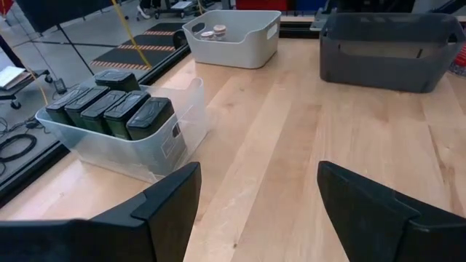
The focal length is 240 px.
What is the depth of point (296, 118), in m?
0.362
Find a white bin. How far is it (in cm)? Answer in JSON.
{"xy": [233, 36], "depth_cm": 59.3}
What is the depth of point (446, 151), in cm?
28.2
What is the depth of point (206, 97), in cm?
43.6
